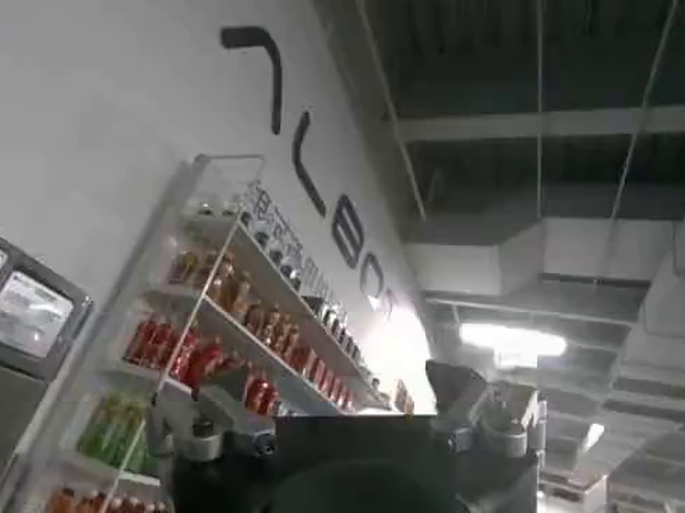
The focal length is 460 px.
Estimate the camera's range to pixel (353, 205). ~2.60 meters.
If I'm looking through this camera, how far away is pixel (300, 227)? ~2.17 meters.
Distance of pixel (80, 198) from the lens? ~1.24 meters.
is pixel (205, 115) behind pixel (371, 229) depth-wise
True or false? False.
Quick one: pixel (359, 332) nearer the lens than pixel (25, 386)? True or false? False.
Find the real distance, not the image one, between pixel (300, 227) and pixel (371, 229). ~0.73 meters.
